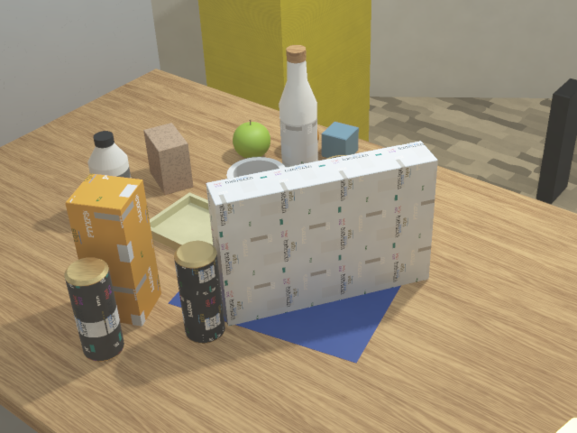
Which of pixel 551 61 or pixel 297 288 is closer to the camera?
pixel 297 288

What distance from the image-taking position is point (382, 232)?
43.36 inches

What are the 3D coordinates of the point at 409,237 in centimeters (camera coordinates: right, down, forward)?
(16.3, 2.8, 112.1)

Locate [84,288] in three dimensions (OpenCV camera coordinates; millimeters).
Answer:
(-243, 85, 992)

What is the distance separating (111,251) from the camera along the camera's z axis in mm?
1053

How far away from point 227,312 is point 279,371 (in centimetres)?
11.1

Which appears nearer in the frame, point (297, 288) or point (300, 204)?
point (300, 204)

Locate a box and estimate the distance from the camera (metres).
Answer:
[323,230], 1.070 metres

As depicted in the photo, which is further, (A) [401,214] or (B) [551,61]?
(B) [551,61]

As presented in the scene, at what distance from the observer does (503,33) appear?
343.9 cm

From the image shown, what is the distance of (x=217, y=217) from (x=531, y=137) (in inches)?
100.87

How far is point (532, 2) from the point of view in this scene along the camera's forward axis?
3352 mm

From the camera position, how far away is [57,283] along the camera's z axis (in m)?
1.200

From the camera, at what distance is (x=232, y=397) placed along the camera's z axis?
101.0 cm

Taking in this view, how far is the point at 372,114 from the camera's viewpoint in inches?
139.05

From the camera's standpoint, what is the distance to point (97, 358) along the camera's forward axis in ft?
3.477

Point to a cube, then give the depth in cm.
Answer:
(340, 140), 141.6 cm

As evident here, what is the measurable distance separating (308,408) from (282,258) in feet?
0.640

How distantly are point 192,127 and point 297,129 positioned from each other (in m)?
0.309
